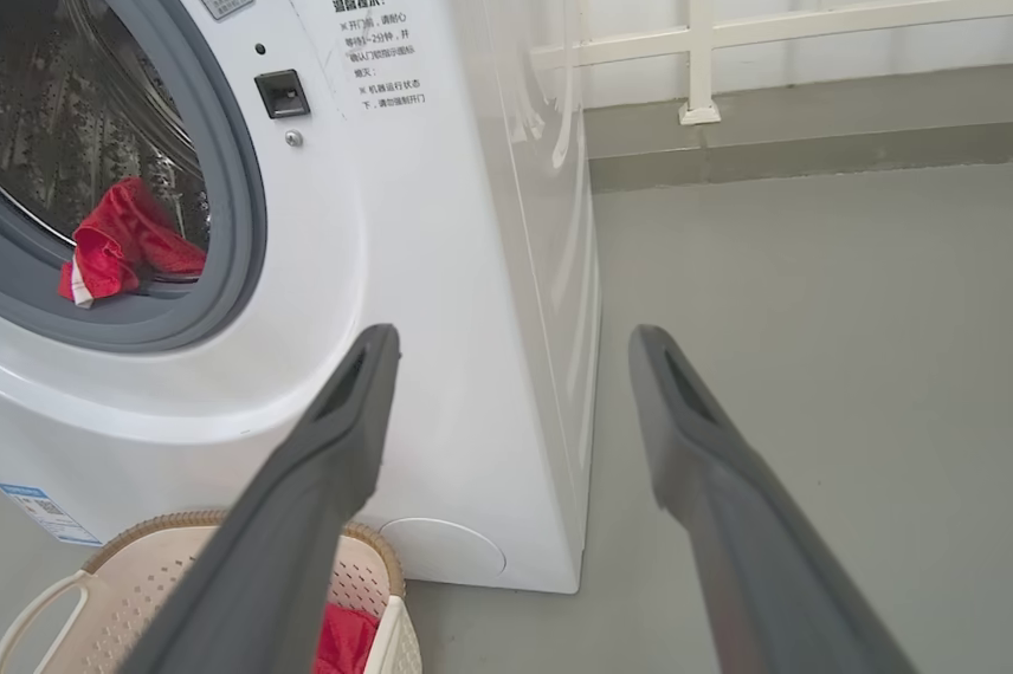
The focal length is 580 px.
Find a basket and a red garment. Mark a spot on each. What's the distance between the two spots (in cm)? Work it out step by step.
Basket: pixel (130, 575), depth: about 50.6 cm
Red garment: pixel (124, 234), depth: about 46.5 cm
Gap across the image: about 29.9 cm
Depth gap = 50.6 - 46.5 = 4.1 cm
Total distance = sqrt(gap across the image^2 + depth gap^2) = sqrt(29.9^2 + 4.1^2) = 30.2 cm
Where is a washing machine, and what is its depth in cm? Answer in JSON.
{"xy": [225, 10], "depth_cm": 26.3}
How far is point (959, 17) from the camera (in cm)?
99.4
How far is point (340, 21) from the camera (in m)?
0.238
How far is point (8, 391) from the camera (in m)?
0.476
